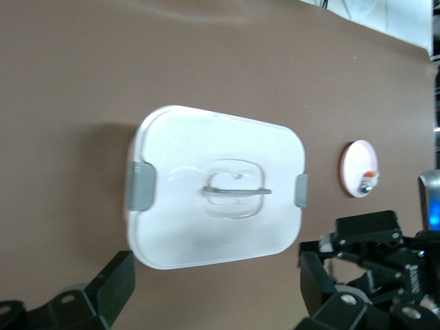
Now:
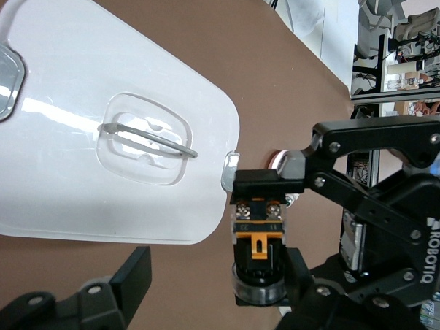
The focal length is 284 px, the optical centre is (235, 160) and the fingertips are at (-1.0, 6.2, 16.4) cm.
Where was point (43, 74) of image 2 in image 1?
[164, 170]
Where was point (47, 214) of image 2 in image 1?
[182, 254]
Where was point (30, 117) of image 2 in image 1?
[162, 199]
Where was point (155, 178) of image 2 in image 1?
[243, 212]
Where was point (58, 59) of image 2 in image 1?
[170, 156]
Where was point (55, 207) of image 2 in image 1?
[186, 249]
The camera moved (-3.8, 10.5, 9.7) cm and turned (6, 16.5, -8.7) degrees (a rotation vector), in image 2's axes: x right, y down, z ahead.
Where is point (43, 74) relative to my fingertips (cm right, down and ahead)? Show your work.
Same point in image 1: (164, 170)
Lens distortion: small
Corrected for the turn = (164, 170) rotated by (-6, -16.5, 8.7) degrees = (63, 184)
Disparity in y = 184 − 74 = 110 px
Pixels from centre = 184 − 160 = 24 px
Depth = (focal length × move down − pixels from centre × move ahead) / disparity = (284 × 10.5 − 24 × 9.7) / 110 = (2982 − 232.8) / 110 = 2749.2 / 110 = 25.0 cm
Right of the camera ≈ -17.1 cm
Down from the camera ≈ -7.7 cm
From the fingertips = (right, down, depth) − fingertips = (-17.1, -7.7, 25.0) − (-1.0, 6.2, 16.4) = (-16.1, -13.9, 8.6) cm
If I closed now, would that point be between the fingertips? no
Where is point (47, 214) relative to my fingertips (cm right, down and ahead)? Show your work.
Same point in image 1: (182, 254)
Lens distortion: small
Corrected for the turn = (182, 254) rotated by (-6, -16.5, 8.7) degrees = (66, 284)
Disparity in y = 284 − 214 = 70 px
Pixels from centre = 284 − 160 = 124 px
Depth = (focal length × move down − pixels from centre × move ahead) / disparity = (284 × 10.5 − 124 × 9.7) / 70 = (2982 − 1202.8) / 70 = 1779.2 / 70 = 25.4 cm
Right of the camera ≈ -17.0 cm
Down from the camera ≈ 4.8 cm
From the fingertips = (right, down, depth) − fingertips = (-17.0, 4.8, 25.4) − (-1.0, 6.2, 16.4) = (-16.0, -1.4, 9.0) cm
If I closed now, would that point be between the fingertips? no
